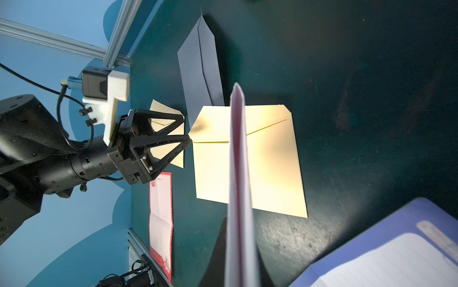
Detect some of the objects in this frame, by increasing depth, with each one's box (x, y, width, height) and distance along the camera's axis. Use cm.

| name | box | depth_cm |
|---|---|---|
| cream envelope | [189, 105, 118, 113] | 20.3 |
| gray envelope | [177, 16, 47, 112] | 32.8 |

